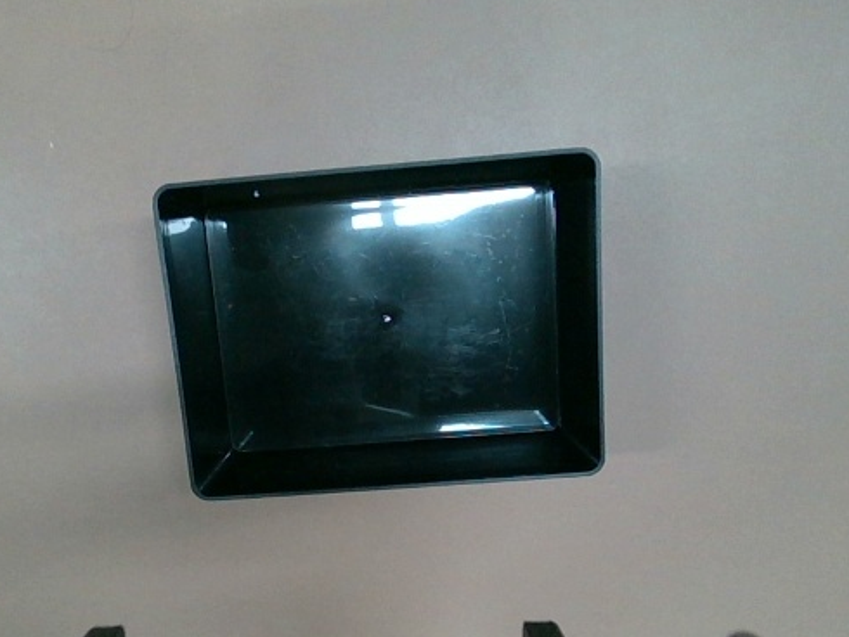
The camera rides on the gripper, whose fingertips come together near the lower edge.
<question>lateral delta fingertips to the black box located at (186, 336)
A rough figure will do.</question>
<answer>Left by 13cm.</answer>
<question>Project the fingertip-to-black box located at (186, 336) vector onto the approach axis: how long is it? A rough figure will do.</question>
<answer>38cm.</answer>
